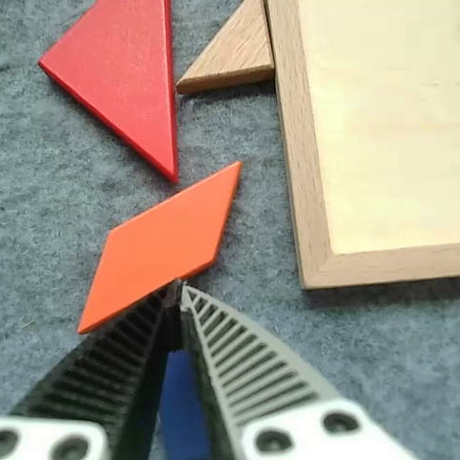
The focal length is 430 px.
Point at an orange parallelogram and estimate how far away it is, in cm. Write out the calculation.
Position in the image: (163, 246)
Opposite edges: (141, 213), (176, 278)
Span in the image = sqrt((176 - 141)**2 + (278 - 213)**2) = 74 px
Real span ~ 2.4 cm
Depth = focal length * real span / span in the image = 430 * 2.4 / 74 = 13.9 cm
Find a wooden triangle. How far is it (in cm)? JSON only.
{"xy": [235, 58], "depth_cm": 14.9}
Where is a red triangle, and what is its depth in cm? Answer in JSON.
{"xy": [124, 72], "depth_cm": 15.2}
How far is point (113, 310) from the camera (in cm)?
13.5
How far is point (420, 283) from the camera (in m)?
0.14
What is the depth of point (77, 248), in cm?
14.9
